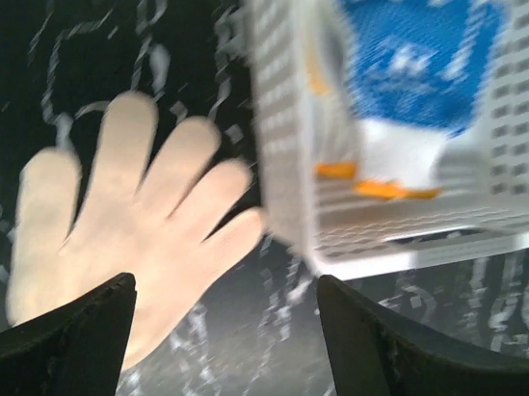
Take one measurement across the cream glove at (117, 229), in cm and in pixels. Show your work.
Real span ≈ 13.7 cm
Edge pixels: (39, 153), (194, 304)
Apparent span = sqrt((194 - 39)^2 + (304 - 153)^2) = 216 px
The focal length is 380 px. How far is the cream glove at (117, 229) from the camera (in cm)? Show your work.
Depth = focal length * real span / apparent span = 380 * 13.7 / 216 = 24.1 cm
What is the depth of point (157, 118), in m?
0.245
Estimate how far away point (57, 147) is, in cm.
23.2
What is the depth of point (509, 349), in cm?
35.8
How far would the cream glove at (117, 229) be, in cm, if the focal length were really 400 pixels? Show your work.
Depth = focal length * real span / apparent span = 400 * 13.7 / 216 = 25.4 cm
